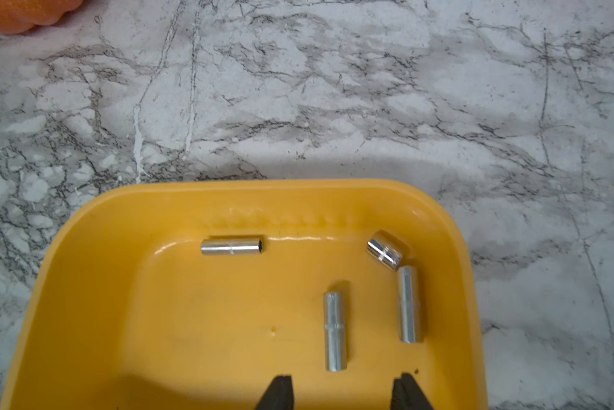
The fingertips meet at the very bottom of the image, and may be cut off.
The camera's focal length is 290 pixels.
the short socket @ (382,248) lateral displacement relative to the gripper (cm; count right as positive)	2.7
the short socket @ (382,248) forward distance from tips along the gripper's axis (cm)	11.9
